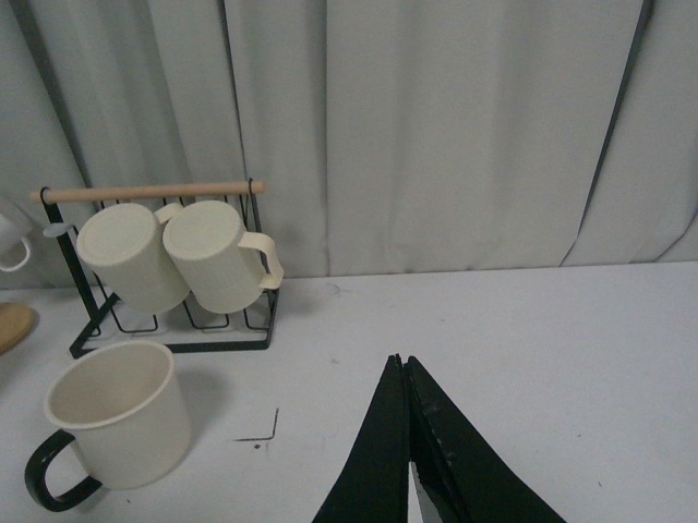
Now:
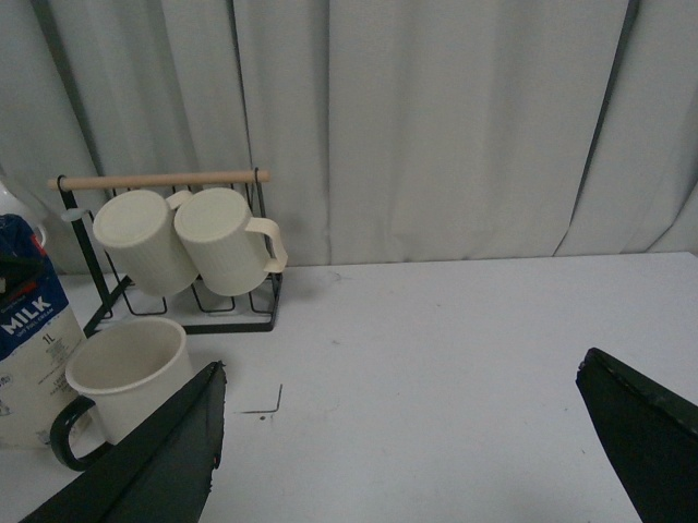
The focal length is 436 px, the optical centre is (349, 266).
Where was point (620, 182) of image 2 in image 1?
[631, 190]
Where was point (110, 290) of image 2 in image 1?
[99, 305]
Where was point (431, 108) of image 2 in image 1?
[434, 114]
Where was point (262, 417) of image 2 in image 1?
[256, 446]
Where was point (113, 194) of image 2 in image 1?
[101, 206]
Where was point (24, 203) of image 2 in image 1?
[7, 216]
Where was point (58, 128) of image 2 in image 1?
[41, 136]
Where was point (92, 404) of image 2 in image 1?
[71, 439]
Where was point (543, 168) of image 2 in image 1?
[551, 176]
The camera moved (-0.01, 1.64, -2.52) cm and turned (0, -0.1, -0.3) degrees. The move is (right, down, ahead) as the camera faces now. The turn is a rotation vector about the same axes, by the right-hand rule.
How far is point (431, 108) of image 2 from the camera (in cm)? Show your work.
In image 1: (434, 114)
Lens distortion: small
With the camera's turn undone = (434, 114) rotated by (0, 0.1, 0.3) degrees = (436, 114)
Disparity in y = 114 - 108 = 6 px, too small to triangulate
Depth ≈ 51.4 cm
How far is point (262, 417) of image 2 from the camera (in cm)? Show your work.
In image 1: (256, 446)
Lens distortion: small
With the camera's turn undone = (256, 446) rotated by (0, 0.1, 0.3) degrees = (256, 445)
Disparity in y = 445 - 417 = 28 px
Pixels from centre = 445 - 266 = 179 px
Depth = (focal length * move down - pixels from centre * move ahead) / disparity = (436 * 1.64 - 179 * (-2.52)) / 28 = (715.04 - (-451.08)) / 28 = 1166.12 / 28 = 41.6 cm
